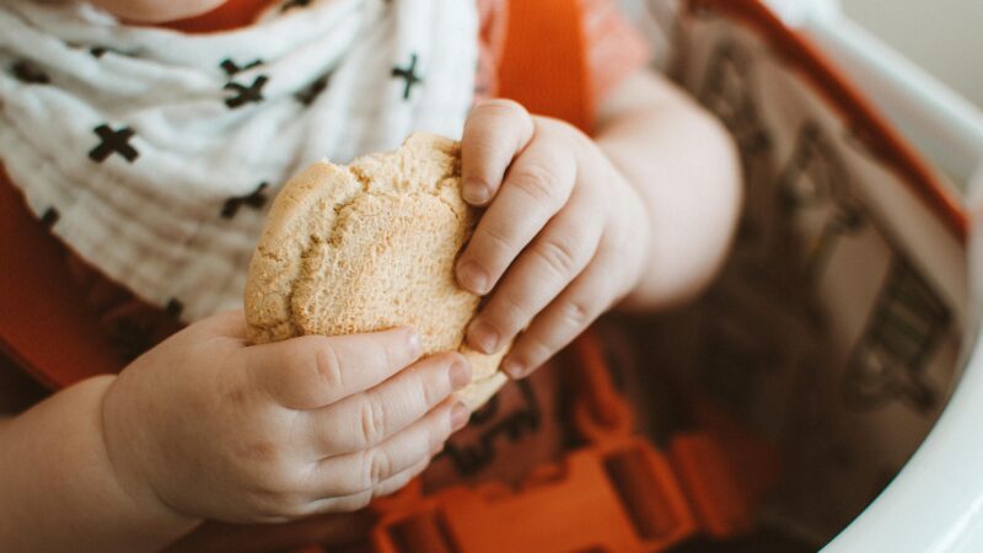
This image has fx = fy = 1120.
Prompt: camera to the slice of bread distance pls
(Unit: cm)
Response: about 28.8 cm

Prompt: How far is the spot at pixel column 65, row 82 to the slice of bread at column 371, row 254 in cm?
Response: about 15.3 cm

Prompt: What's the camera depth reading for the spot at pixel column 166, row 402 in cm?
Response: about 30.8 cm

